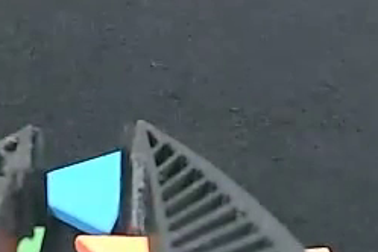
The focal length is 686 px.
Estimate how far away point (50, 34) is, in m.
0.27
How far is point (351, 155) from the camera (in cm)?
24.3
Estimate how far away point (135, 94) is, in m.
0.26
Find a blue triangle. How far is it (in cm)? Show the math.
Pixel: (82, 195)
Edges: (85, 160), (85, 232)
Span in pixels = 232 - 160 = 72 px
True span ~ 2.2 cm
Depth = focal length * true span / span in pixels = 686 * 2.2 / 72 = 21.0 cm
